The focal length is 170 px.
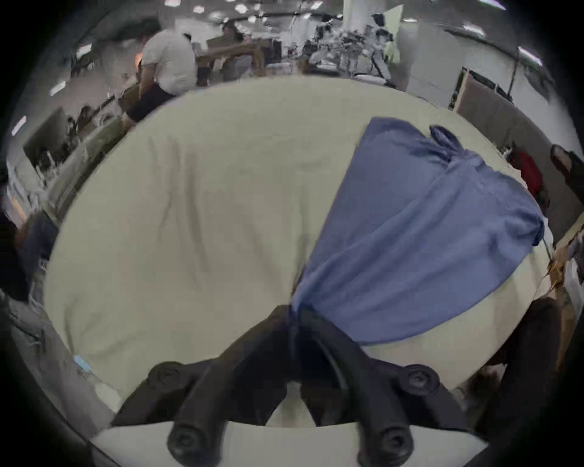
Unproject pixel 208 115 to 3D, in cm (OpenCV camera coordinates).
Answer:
(-22.2, -31.4, 35.3)

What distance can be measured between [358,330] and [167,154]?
0.42 metres

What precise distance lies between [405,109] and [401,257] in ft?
1.82

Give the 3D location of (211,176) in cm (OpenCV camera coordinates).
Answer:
(-10.9, -7.8, 20.8)

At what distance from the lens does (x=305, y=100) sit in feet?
1.21

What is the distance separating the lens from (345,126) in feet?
0.92

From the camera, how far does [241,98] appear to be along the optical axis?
1.363 feet

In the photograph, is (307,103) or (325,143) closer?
(325,143)

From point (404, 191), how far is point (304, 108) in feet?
0.96

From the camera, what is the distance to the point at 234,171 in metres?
0.21

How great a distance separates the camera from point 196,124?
0.33 meters

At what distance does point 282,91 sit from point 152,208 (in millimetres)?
515

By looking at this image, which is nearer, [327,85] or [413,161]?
[413,161]

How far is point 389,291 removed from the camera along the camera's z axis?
0.17 metres

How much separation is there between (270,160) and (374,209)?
0.15 metres

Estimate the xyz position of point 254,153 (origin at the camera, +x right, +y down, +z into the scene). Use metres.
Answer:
(-0.055, -0.117, 0.230)

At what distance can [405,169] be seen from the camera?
222mm

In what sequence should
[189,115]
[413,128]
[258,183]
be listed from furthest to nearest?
[189,115] → [413,128] → [258,183]

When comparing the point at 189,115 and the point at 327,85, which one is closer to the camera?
the point at 189,115

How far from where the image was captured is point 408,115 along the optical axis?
0.36 metres

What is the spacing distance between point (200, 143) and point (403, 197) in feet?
1.14

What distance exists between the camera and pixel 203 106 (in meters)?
0.42

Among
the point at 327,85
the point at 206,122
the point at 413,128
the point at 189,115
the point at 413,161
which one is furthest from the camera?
the point at 327,85
